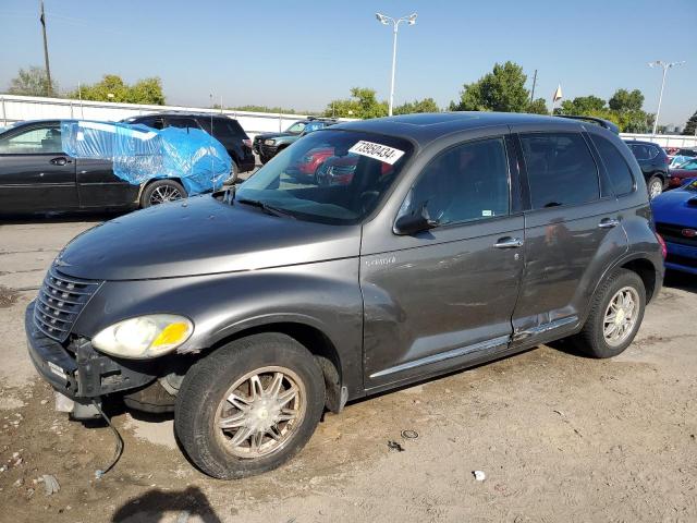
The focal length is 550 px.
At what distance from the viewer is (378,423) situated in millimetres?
3492

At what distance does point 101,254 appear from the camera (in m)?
2.88

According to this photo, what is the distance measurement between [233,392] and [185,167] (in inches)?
285

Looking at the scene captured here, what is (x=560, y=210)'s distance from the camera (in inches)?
153

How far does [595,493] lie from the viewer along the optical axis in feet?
9.52

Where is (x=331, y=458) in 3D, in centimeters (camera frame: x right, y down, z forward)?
(-10, 112, 313)

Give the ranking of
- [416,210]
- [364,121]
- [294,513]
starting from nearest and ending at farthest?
[294,513] < [416,210] < [364,121]

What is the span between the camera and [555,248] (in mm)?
3830

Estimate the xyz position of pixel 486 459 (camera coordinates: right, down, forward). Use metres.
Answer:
(0.79, 1.14, 3.17)

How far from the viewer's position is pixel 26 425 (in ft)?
10.8

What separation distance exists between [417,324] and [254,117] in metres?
29.0

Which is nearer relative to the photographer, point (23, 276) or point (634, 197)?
point (634, 197)

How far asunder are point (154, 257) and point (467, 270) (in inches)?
71.7

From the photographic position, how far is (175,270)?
2.70 metres

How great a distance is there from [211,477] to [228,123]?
1262cm

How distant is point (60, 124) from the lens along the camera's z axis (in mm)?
8562

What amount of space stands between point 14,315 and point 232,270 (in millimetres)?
3271

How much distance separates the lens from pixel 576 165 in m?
4.13

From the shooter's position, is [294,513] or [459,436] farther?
[459,436]

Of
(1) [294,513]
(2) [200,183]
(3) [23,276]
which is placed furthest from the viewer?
(2) [200,183]

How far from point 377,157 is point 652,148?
15934 mm

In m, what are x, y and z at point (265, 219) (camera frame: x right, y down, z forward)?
(-0.48, -0.24, 3.21)
